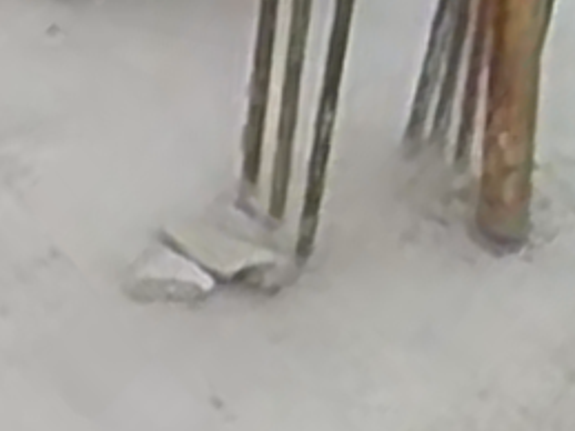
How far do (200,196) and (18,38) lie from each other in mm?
320

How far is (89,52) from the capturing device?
5.768 feet

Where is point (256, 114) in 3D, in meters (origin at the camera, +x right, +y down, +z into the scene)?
(-0.030, -0.096, 1.609)

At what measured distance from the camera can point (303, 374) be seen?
143.1 centimetres

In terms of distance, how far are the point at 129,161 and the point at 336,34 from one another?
0.26 metres

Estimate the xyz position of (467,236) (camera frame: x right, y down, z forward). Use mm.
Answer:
(176, 21, 1671)

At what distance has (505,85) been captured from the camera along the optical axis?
1633 mm

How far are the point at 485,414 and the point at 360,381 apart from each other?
0.11 meters

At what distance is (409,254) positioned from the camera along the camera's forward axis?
1652 mm

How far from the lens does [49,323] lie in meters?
1.47

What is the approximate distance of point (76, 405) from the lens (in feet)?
4.56

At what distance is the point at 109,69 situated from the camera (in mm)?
1739

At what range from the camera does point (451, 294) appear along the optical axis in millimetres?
1604

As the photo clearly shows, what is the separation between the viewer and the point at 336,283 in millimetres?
1575

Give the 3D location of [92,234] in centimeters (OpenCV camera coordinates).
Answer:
(-18.2, 1.8, 156.3)
